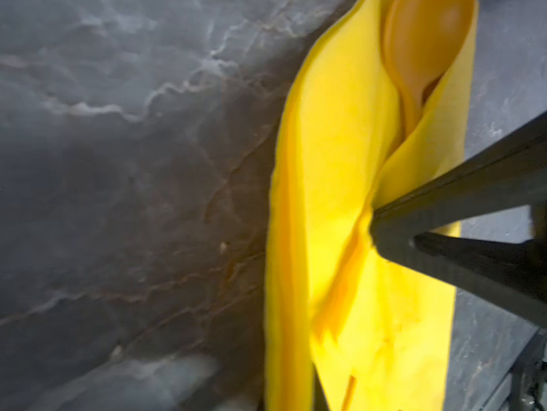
How far is it from pixel <324, 337> over to pixel <532, 316>? Answer in cm. Tell me briefly.
Somewhere around 6.8 cm.
Which of pixel <50, 200> and pixel <278, 251> is at the greater distance from the camera? Tell me briefly.
Pixel <278, 251> is the farther one.
What depth does the camera see pixel <191, 240> at? Answer in cm. Tell me briefly.
The camera is 8.7 cm from pixel <191, 240>.
Checking: how far is pixel <157, 152> from pixel <218, 253>? Answer in cm. Tell me briefly.
Roughly 3.1 cm.
